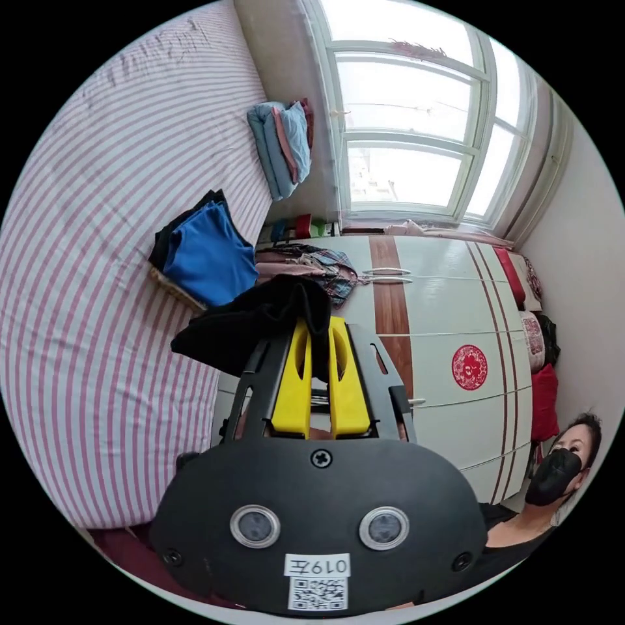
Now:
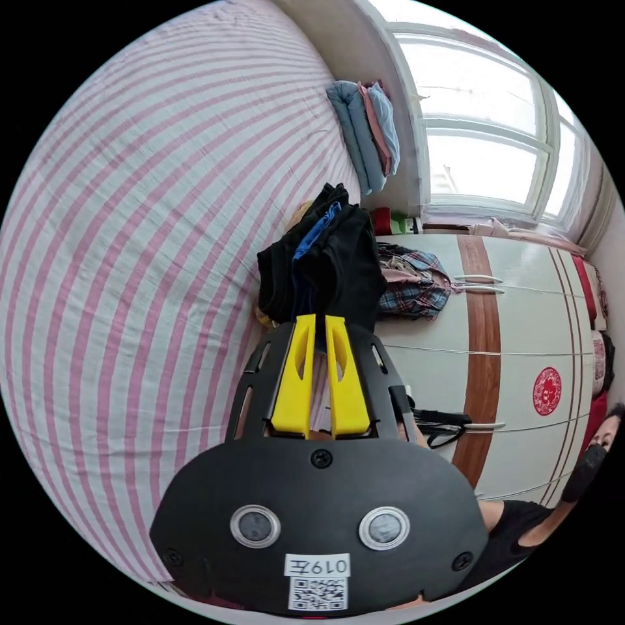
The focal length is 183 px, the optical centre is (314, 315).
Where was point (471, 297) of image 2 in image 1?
[377, 287]
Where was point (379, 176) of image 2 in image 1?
[287, 184]
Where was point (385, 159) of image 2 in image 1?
[292, 170]
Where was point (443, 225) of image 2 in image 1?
[361, 229]
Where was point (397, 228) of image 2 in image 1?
[316, 232]
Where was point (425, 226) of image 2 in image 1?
[344, 231]
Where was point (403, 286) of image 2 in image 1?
[309, 278]
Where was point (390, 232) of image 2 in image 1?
[309, 236]
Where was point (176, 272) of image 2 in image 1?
[109, 241]
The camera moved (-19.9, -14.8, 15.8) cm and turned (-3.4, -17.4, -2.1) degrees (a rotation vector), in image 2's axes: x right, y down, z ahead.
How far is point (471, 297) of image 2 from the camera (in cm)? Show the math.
Same point in image 1: (377, 287)
Lens distortion: too large to triangulate
Estimated depth ≈ 102.6 cm
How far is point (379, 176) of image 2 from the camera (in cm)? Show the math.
Same point in image 1: (287, 184)
Lens distortion: too large to triangulate
Estimated depth ≈ 79.8 cm
